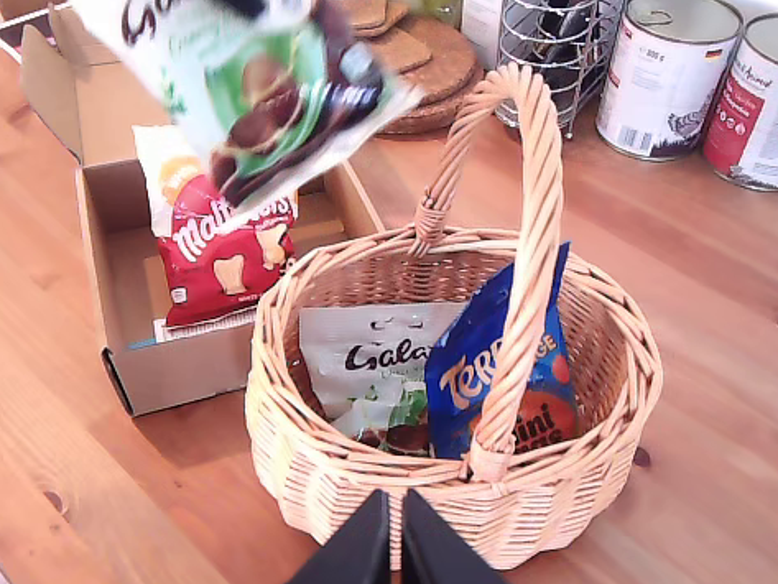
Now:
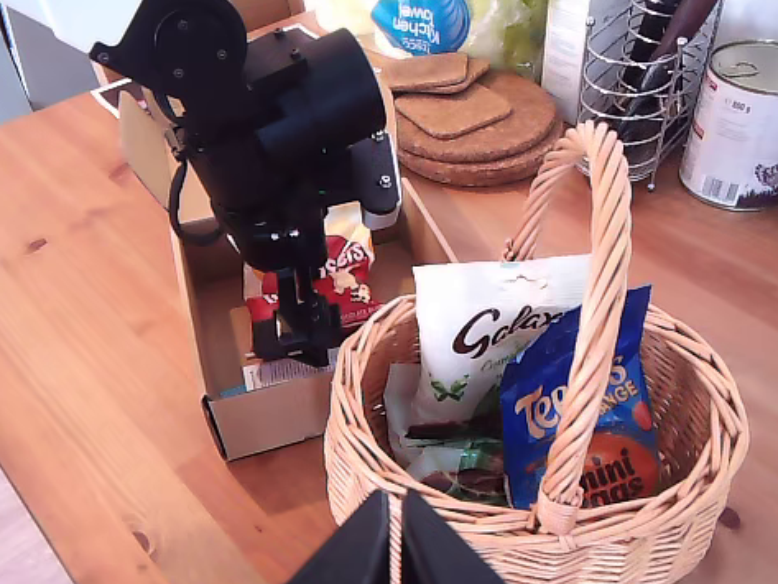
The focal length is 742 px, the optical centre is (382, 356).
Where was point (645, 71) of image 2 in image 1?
[563, 18]
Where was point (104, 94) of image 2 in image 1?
[0, 32]
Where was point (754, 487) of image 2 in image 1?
[663, 427]
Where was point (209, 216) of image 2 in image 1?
[119, 160]
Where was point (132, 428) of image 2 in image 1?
[40, 386]
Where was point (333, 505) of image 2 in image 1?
[256, 464]
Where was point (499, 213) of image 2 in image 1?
[419, 161]
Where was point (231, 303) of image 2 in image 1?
[143, 253]
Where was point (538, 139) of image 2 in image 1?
[458, 86]
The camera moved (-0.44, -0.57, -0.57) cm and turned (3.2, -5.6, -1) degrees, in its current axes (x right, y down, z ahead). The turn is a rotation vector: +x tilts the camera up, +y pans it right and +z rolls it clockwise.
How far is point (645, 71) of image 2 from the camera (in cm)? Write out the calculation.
In image 1: (563, 18)
Lens distortion: small
Without the rotation = (563, 18) rotated by (-3.2, 5.6, 1) degrees = (642, 62)
Disparity in y = 62 - 71 = -9 px, too small to triangulate
Estimated depth ~ 67.7 cm
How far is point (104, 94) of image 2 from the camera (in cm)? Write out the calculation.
In image 1: (0, 32)
Lens distortion: small
Without the rotation = (0, 32) rotated by (-3.2, 5.6, 1) degrees = (100, 87)
Disparity in y = 87 - 94 = -7 px, too small to triangulate
Estimated depth ~ 89.3 cm
